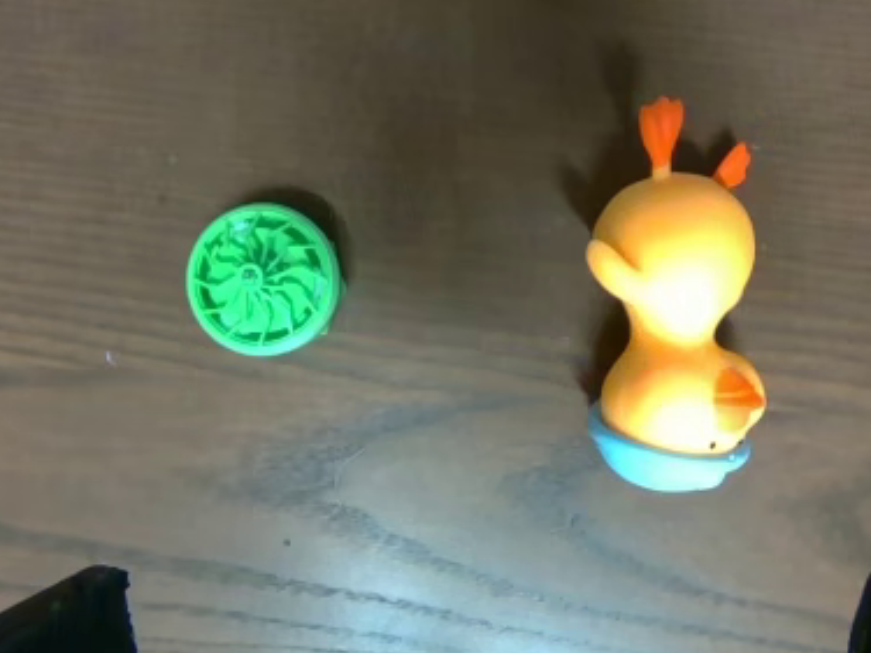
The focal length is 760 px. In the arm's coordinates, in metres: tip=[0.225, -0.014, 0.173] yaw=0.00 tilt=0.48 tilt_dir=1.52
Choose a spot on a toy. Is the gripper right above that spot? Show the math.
Toy: at (670, 252)
Where the gripper would land: (467, 443)
Offset right in the image ≈ 0.062 m
Offset up in the image ≈ 0.065 m
Image right, in the arm's axes = (cos(yaw), sin(yaw)) = (cos(0.00), sin(0.00)) = (1.000, 0.000)
Image up, in the arm's axes = (-sin(yaw), cos(yaw)) = (0.000, 1.000)
Move = offset right × image right + offset up × image up = 0.062 × (1.000, 0.000) + 0.065 × (0.000, 1.000) = (0.062, 0.065) m
Target = tip + move = (0.225, -0.014) + (0.062, 0.065) = (0.287, 0.051) m
Distance to move = √(0.062² + 0.065²) = 0.090 m
Lined up (within 0.02 m)? 0.090 ≥ 0.02, so no
